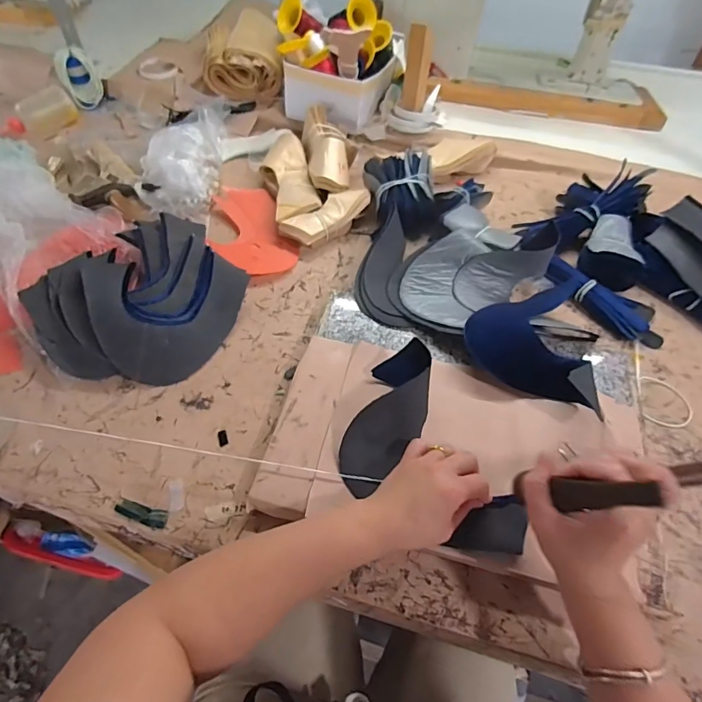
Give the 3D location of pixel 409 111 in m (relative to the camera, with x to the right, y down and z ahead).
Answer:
(0.110, -0.445, 0.823)

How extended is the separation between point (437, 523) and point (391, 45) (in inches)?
33.03

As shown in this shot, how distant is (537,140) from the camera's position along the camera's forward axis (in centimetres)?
88.6

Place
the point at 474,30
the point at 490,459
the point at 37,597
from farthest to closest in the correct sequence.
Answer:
the point at 37,597 → the point at 474,30 → the point at 490,459

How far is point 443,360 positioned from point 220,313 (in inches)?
11.52

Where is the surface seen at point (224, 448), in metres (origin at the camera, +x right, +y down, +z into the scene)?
(-0.139, 0.108, 0.488)

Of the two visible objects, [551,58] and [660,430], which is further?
[551,58]

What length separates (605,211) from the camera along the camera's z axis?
2.207 feet

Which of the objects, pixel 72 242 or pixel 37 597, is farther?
pixel 37 597

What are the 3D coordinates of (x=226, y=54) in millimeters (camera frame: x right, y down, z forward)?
(-233, -556, 829)

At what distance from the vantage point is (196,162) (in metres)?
0.705

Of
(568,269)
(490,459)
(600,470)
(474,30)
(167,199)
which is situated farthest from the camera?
(474,30)

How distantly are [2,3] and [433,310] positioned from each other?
1.335m

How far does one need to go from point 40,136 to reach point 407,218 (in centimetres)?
70.2

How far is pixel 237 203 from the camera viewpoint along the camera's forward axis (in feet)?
2.377

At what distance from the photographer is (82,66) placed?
32.67 inches

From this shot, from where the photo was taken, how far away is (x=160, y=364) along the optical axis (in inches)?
21.11

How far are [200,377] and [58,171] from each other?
1.664ft

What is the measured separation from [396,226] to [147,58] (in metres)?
0.736

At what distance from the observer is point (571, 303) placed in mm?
628

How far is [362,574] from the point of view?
41.9cm

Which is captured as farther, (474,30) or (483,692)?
(474,30)

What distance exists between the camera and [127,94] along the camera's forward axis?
915 millimetres
